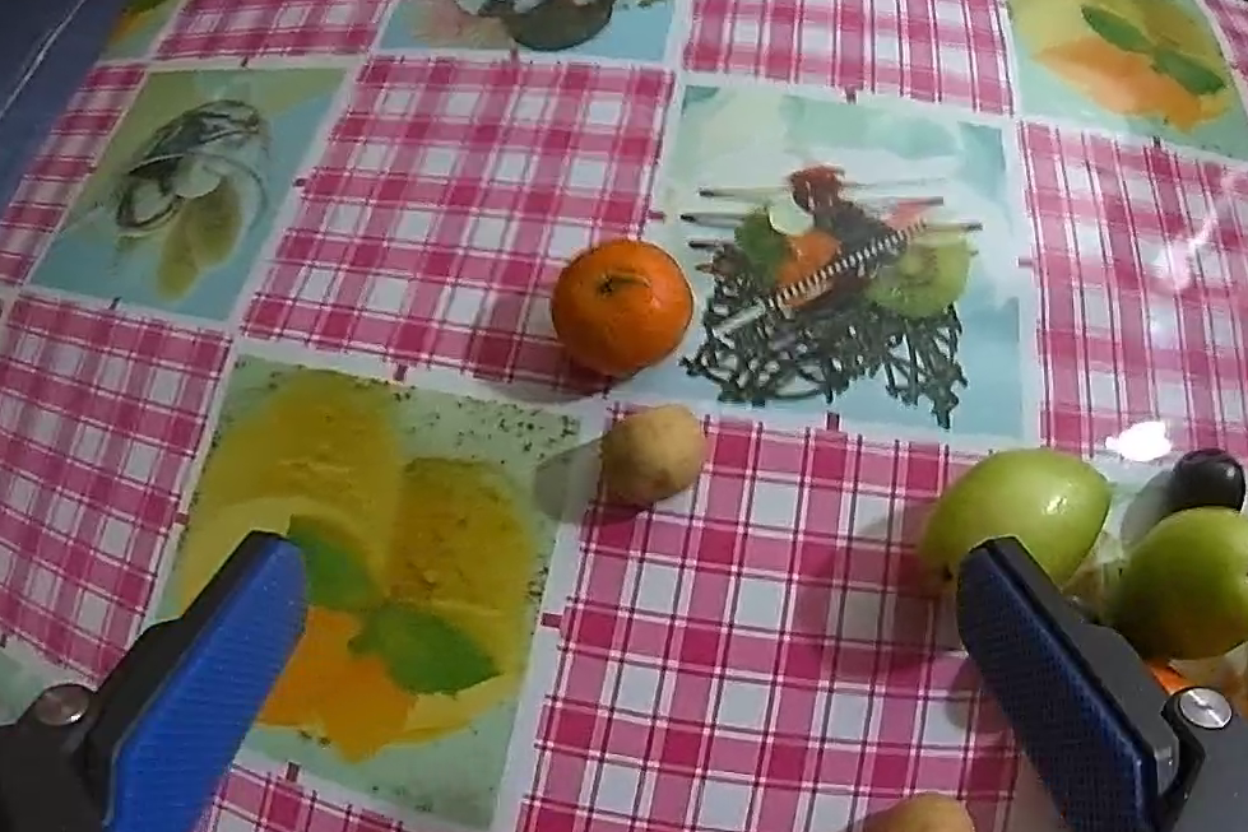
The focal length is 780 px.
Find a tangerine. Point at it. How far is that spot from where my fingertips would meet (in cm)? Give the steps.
Where the fingertips would meet: at (624, 513), depth ≈ 13.1 cm
Tangerine: at (622, 307), depth ≈ 19.6 cm
Ahead = object depth − fingertip depth = 19.6 − 13.1 = 6.5 cm
Right of the fingertips ≈ -0.1 cm
Down from the fingertips ≈ -3.5 cm
Straight-line distance = √(ahead² + right² + down²) = √(6.5² + (-0.1)² + (-3.5)²) = 7.4 cm
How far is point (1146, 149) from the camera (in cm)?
24.2
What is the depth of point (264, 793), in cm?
16.4
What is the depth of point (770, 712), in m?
0.171
